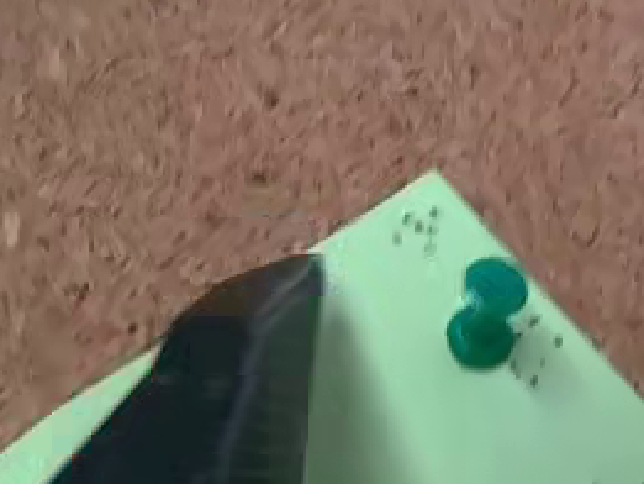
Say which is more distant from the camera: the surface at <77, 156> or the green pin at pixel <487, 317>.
The surface at <77, 156>
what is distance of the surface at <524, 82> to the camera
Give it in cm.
Roughly 12.8 cm
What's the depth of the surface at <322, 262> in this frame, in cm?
Roughly 11.2 cm
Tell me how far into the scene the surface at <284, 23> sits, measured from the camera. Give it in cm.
Roughly 13.6 cm
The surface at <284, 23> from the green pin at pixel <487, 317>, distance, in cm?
Roughly 5.5 cm
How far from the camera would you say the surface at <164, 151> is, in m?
Roughly 0.126 m
